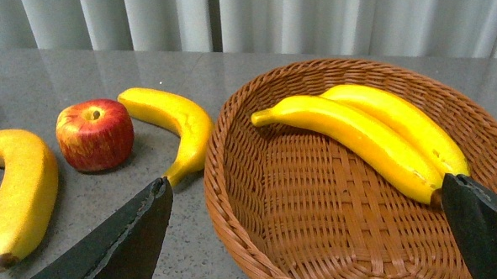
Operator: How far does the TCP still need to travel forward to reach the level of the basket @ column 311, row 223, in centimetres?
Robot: 11
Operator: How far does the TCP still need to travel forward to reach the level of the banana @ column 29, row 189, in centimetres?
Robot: 13
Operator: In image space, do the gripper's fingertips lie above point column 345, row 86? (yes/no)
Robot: no
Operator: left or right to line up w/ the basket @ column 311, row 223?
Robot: right
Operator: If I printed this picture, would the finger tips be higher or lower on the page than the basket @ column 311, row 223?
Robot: higher
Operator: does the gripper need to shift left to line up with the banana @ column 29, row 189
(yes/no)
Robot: yes
